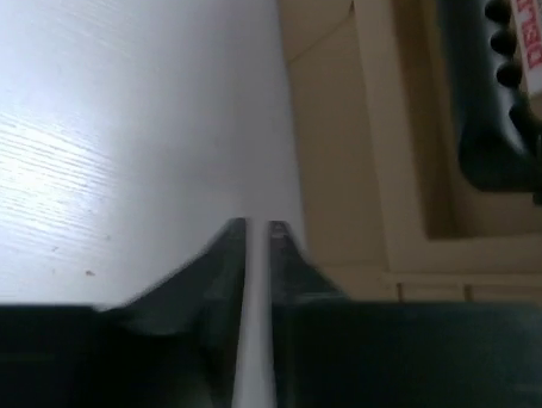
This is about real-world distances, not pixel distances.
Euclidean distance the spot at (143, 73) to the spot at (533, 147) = 33.6 cm
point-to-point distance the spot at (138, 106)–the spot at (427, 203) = 26.1 cm
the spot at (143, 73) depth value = 39.7 cm
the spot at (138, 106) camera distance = 39.1 cm
